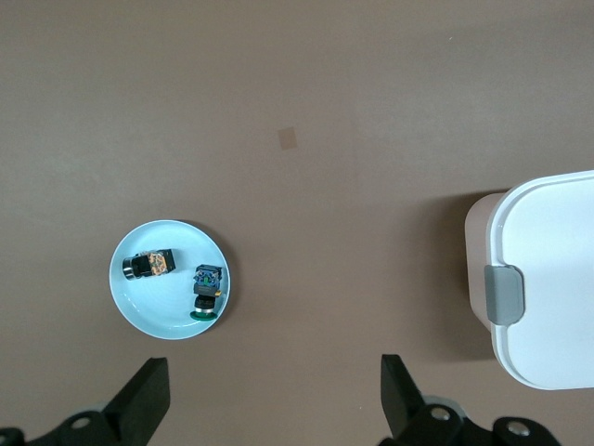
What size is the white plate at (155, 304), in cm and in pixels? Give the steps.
Physical size ≈ 18.3 cm
Edges: (109, 280), (229, 280)
Size in pixels = 229 - 109 = 120 px
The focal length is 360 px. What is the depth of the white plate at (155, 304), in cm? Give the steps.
Depth = focal length · physical size / size in pixels = 360 · 18.3 / 120 = 54.9 cm
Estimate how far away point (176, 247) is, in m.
0.55
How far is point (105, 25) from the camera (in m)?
0.51
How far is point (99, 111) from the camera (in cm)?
53.0
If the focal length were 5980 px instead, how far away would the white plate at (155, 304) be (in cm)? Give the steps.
Depth = focal length · physical size / size in pixels = 5980 · 18.3 / 120 = 912.0 cm
